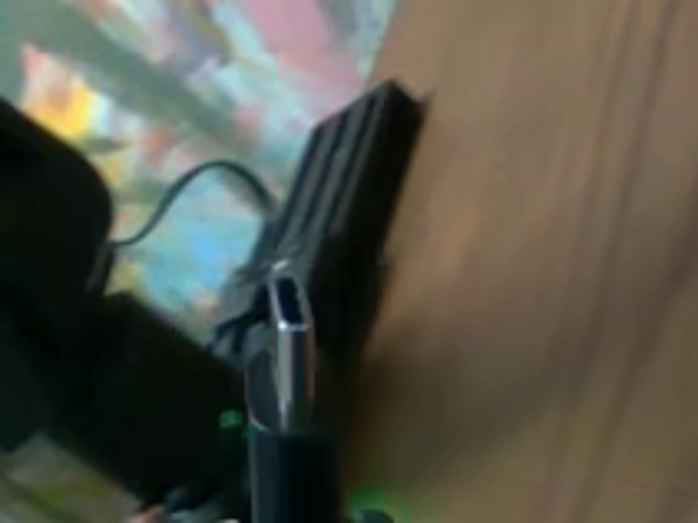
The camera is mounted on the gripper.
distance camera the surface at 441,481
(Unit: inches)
13.3 inches
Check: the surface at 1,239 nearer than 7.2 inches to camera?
no
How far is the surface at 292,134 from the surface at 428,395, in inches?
30.9 inches
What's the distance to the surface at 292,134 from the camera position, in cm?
113.1 centimetres
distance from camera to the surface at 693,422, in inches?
11.0 inches
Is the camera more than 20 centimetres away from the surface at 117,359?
yes
